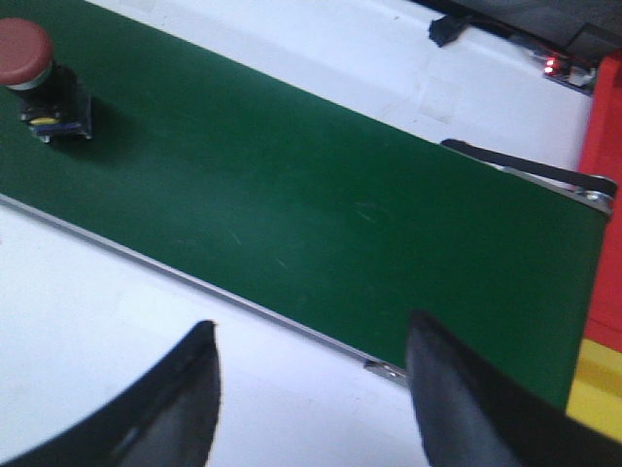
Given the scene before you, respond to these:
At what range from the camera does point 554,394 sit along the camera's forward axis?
0.938 feet

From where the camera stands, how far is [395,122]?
405mm

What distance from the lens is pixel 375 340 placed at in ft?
0.945

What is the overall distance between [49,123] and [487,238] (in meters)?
0.277

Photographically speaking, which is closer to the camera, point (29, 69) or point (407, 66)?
point (29, 69)

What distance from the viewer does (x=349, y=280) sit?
0.297 m

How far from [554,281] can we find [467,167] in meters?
0.091

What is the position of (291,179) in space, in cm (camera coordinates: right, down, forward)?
(-1.5, -2.9, 31.3)

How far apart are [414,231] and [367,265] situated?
3.9 centimetres

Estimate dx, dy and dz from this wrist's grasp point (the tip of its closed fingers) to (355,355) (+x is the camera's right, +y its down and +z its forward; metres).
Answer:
(0.030, 0.066, 0.237)

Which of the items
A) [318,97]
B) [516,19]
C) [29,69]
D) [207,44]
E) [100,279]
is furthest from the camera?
[516,19]

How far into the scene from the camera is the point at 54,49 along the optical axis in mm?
317

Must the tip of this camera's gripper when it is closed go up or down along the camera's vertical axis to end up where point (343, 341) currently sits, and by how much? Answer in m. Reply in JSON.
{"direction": "down", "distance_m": 0.039}

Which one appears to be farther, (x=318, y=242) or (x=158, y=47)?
(x=158, y=47)

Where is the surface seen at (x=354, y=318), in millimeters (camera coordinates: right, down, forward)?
(24, 58, 291)

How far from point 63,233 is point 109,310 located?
2.69 inches

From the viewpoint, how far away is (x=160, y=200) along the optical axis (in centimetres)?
30.1

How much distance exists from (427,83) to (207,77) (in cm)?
19.8

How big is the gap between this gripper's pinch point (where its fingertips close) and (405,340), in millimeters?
185

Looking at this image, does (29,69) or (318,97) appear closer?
(29,69)

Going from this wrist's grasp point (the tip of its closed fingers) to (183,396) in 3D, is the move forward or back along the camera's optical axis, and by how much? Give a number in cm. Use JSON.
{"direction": "back", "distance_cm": 3.2}

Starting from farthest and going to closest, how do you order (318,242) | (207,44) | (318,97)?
(207,44) > (318,97) > (318,242)

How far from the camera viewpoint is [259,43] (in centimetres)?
41.6

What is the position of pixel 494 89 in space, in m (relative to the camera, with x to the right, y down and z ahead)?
(0.160, -0.119, 0.426)

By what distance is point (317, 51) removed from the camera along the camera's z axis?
1.380 feet

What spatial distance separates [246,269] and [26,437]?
0.615 ft

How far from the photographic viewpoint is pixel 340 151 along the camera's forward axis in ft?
1.052
